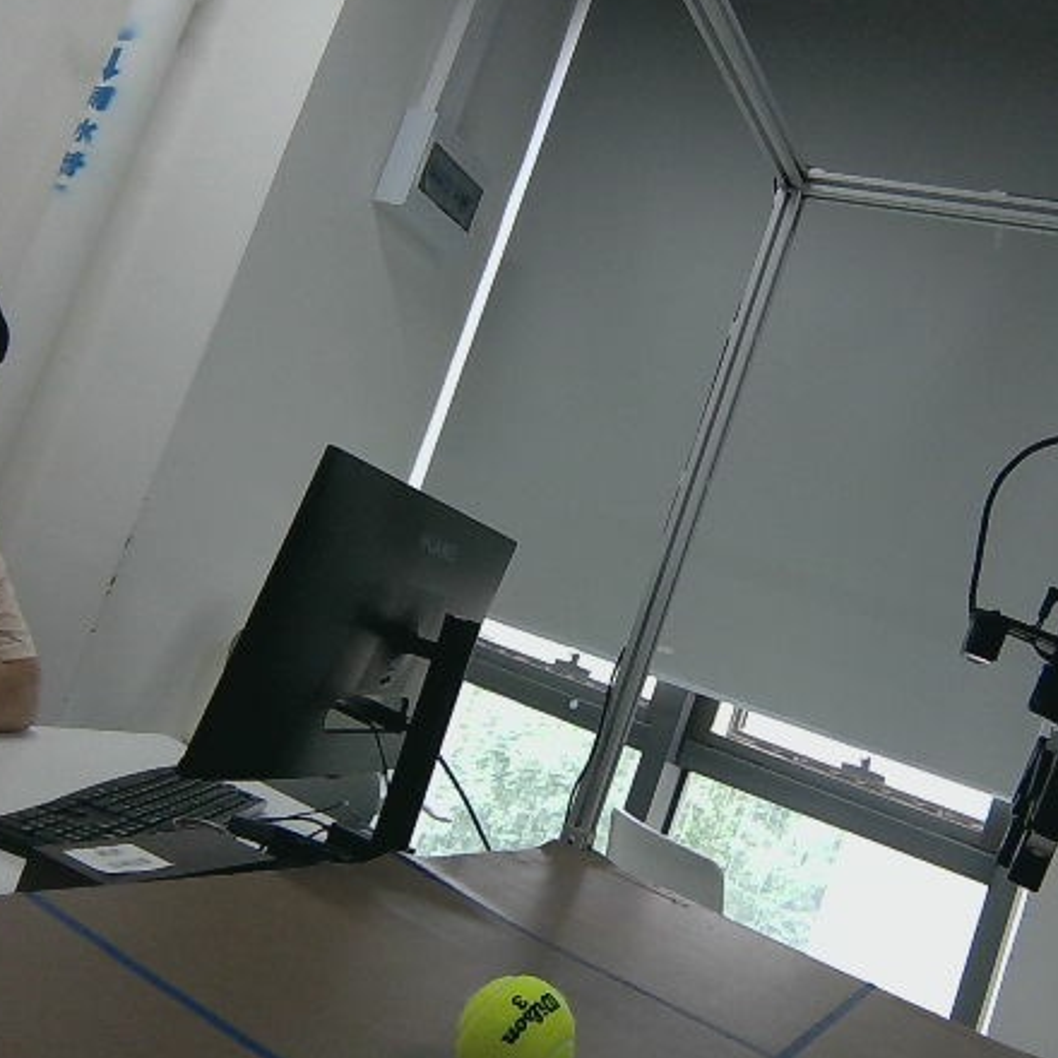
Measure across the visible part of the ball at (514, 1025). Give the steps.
Physical size ≈ 6.5 cm
Opposite edges: (460, 1025), (573, 1025)
Apparent size = 573 - 460 = 113 px
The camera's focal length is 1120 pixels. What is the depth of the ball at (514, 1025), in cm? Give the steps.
Depth = focal length · physical size / apparent size = 1120 · 6.5 / 113 = 64.4 cm
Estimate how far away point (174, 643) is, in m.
2.330
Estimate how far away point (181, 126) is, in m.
2.354
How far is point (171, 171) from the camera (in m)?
2.338
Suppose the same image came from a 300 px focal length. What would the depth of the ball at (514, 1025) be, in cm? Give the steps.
Depth = focal length · physical size / apparent size = 300 · 6.5 / 113 = 17.3 cm
